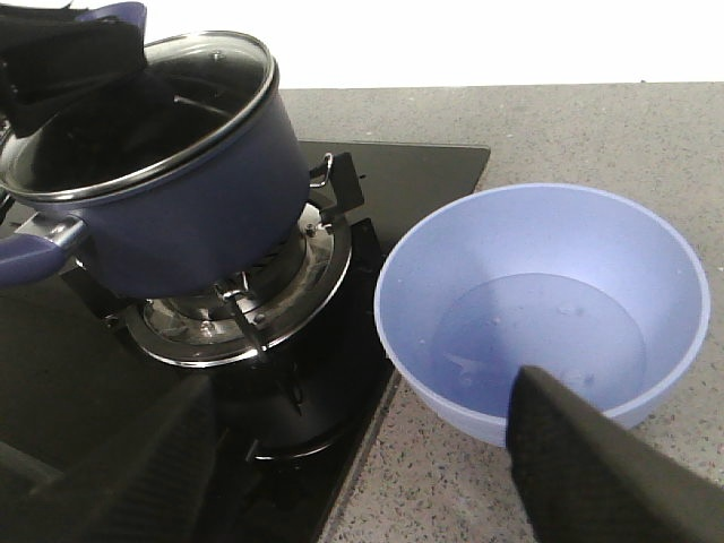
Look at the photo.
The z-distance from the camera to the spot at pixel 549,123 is 46.4 centimeters.
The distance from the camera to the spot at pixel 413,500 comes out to 27.7 centimeters.
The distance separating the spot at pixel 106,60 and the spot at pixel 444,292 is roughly 21.2 centimeters.
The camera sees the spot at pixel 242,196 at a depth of 30.2 centimeters.
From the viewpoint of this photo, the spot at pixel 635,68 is 46.5 centimeters away.
